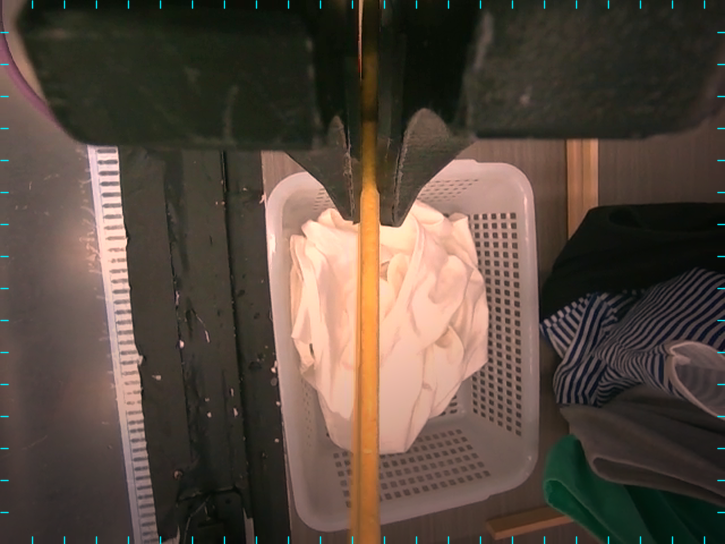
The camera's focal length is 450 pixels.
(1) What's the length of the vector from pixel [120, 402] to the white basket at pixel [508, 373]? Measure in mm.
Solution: Roughly 424 millimetres
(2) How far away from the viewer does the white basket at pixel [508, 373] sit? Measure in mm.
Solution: Roughly 498 millimetres
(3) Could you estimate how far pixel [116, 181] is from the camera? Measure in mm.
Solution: Roughly 450 millimetres
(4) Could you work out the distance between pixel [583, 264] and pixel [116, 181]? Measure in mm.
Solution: Roughly 485 millimetres
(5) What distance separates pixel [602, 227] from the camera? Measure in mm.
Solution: Roughly 359 millimetres
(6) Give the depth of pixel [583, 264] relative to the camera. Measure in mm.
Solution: Roughly 453 millimetres
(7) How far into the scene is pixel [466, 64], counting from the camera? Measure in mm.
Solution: Roughly 34 millimetres
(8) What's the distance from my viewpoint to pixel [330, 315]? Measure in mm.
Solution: Roughly 410 millimetres
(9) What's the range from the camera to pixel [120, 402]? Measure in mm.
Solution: Roughly 472 millimetres
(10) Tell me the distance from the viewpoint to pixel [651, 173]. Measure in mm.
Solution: Roughly 605 millimetres
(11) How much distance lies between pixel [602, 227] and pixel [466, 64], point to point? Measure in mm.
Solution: Roughly 375 millimetres
